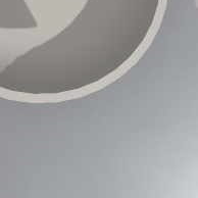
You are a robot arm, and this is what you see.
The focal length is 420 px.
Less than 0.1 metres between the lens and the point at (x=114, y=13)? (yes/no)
no
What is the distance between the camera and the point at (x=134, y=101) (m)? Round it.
about 0.16 metres
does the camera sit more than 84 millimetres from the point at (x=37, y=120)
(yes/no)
yes
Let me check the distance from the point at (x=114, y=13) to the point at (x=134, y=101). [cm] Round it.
about 3 centimetres
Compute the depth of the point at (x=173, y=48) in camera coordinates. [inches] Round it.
about 7 inches
